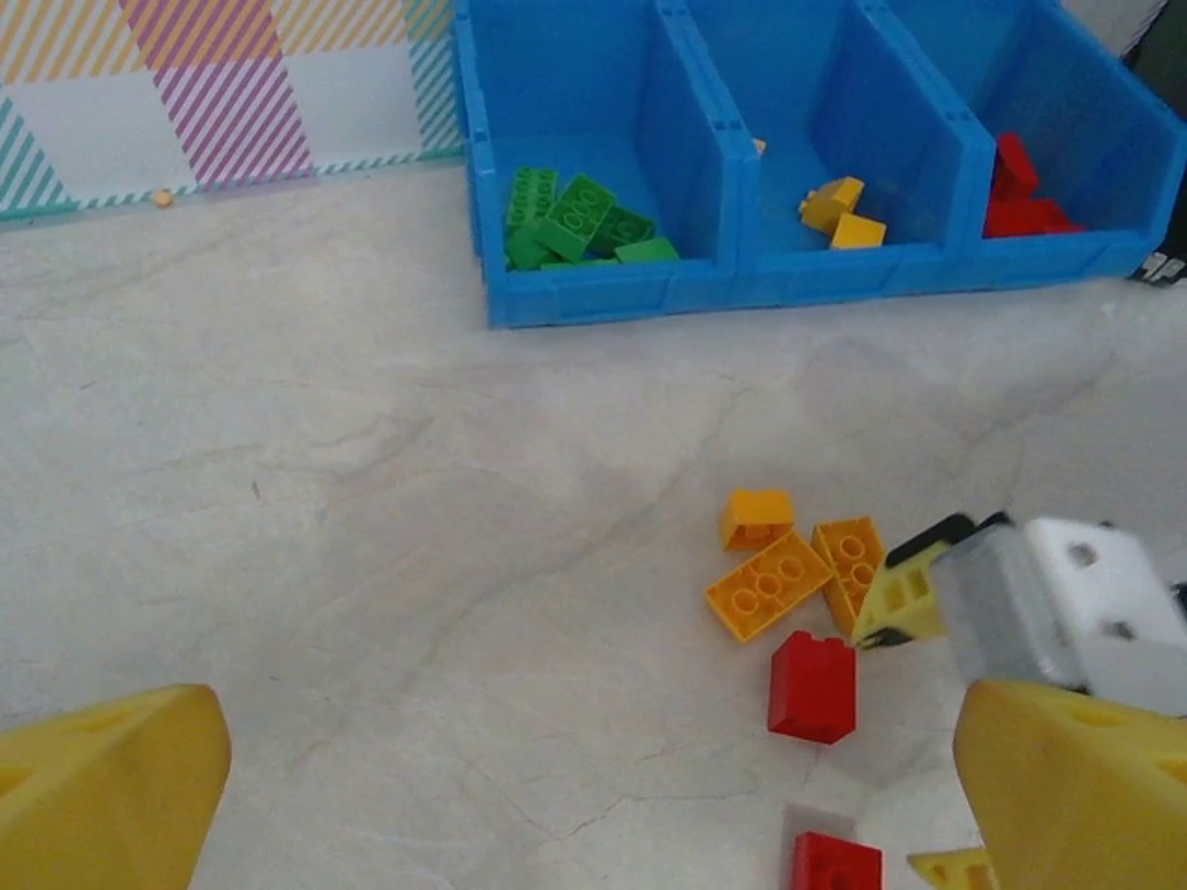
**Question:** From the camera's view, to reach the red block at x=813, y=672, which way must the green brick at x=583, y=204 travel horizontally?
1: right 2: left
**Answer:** 1: right

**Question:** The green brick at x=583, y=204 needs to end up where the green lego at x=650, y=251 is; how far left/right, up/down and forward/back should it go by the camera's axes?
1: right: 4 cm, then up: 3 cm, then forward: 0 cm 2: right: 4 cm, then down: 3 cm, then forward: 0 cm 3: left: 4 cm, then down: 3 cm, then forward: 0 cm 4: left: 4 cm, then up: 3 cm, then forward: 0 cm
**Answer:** 2: right: 4 cm, then down: 3 cm, then forward: 0 cm

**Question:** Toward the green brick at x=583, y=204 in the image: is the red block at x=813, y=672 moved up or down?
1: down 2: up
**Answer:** 2: up

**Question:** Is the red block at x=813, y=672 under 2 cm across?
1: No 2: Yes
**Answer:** 1: No

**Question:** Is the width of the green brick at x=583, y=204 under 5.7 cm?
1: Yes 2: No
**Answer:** 1: Yes

